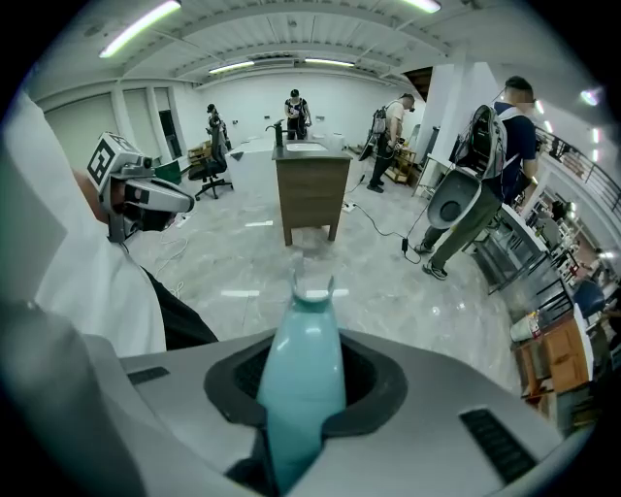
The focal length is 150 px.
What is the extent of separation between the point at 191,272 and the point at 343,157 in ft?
4.851

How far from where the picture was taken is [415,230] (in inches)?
60.52

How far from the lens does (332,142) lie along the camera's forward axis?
403.6 cm

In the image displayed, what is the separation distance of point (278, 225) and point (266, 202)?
21.47 inches

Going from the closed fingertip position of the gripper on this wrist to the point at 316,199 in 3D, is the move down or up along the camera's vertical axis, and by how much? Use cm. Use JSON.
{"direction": "up", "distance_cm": 45.3}

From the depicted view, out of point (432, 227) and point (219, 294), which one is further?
point (432, 227)

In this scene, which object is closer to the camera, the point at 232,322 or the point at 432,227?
the point at 232,322

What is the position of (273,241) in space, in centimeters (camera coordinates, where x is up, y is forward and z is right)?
(13.9, 134.2, -34.6)

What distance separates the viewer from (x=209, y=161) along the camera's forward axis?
1689mm

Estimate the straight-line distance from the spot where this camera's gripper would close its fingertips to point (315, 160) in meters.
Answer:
0.912

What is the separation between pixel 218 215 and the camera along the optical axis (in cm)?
163.1

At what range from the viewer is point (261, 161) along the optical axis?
172.3 cm

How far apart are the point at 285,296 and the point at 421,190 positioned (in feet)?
9.168

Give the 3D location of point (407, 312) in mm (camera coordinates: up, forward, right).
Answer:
(-407, 920, 704)

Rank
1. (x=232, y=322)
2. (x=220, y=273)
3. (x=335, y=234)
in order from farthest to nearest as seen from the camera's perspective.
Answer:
1. (x=335, y=234)
2. (x=220, y=273)
3. (x=232, y=322)

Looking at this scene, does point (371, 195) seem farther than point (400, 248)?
Yes

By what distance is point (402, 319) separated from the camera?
88.4 centimetres

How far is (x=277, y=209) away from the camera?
169.6cm

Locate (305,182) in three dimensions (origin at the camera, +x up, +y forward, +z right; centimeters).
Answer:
(47.4, 88.0, -3.2)

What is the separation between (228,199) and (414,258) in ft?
7.935

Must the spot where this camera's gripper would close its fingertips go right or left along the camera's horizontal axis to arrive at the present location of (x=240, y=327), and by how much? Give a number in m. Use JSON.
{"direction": "left", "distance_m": 0.444}

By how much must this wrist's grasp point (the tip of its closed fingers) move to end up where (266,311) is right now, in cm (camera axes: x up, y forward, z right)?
(-31.3, 81.9, -28.5)

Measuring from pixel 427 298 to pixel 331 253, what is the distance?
2.924 feet

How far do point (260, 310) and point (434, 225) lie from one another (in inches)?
52.53

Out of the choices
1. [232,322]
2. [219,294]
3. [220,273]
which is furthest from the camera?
[220,273]

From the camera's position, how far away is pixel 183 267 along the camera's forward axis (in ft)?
3.662

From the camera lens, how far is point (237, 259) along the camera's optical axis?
1.194 m
